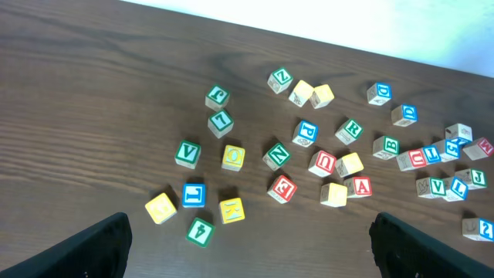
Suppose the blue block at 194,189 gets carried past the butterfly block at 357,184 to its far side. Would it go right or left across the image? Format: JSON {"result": "right"}
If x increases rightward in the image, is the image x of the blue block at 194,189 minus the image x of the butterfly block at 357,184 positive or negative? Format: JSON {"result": "negative"}
